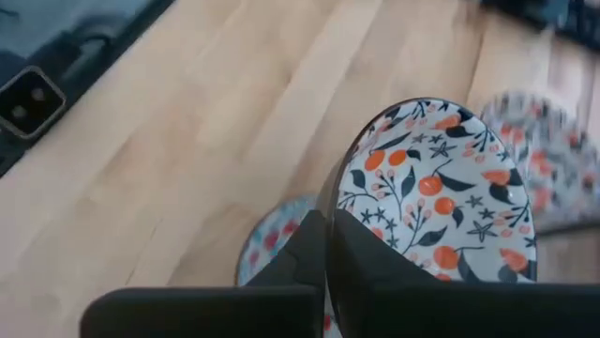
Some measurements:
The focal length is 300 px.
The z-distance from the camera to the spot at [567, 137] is 11.3 in.
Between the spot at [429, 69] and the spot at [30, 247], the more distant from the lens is the spot at [429, 69].
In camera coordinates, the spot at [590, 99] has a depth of 15.0 in.
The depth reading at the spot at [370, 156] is 5.8 in.
